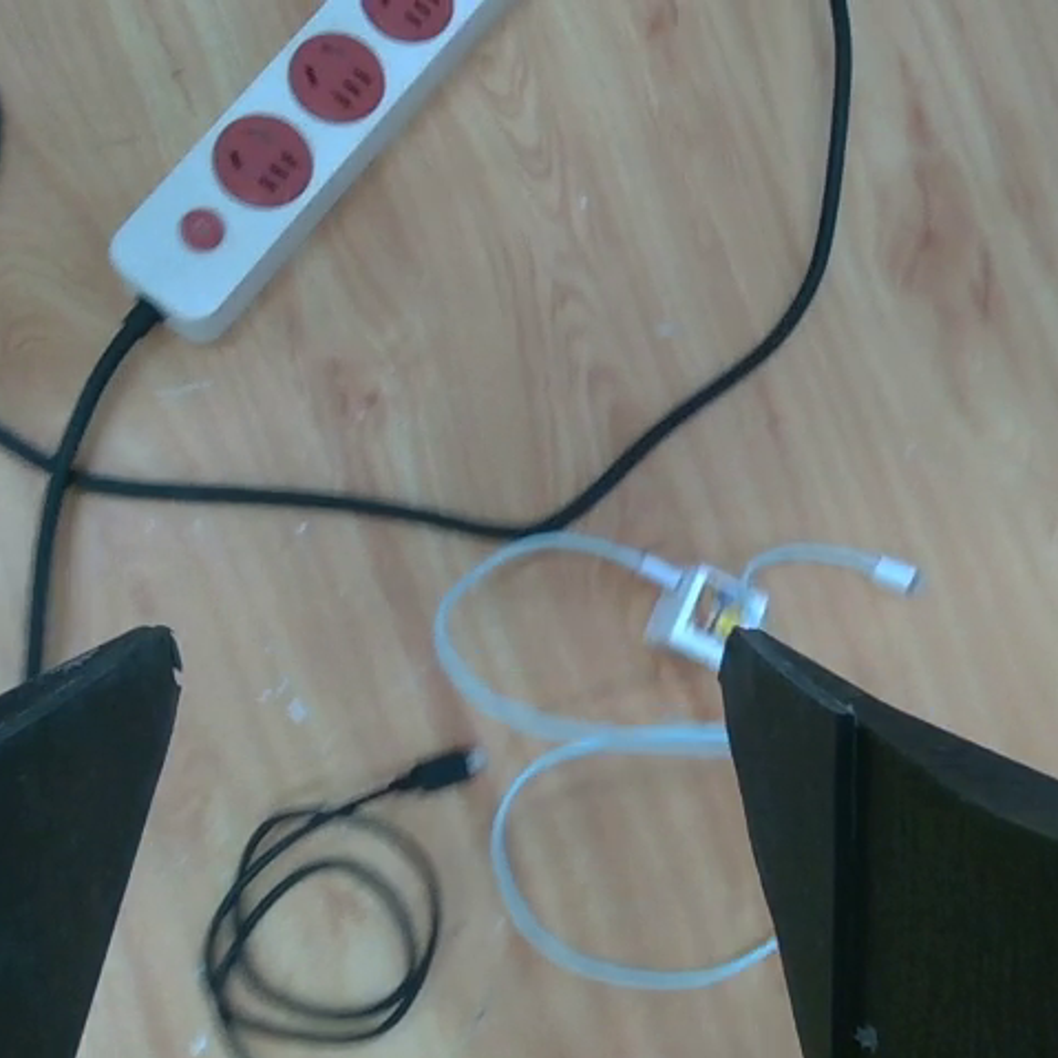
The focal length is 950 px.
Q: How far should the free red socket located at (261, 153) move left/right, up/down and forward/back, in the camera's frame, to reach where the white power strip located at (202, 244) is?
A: left by 2.0 cm; down by 3.6 cm; back by 0.7 cm
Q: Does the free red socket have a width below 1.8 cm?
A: no
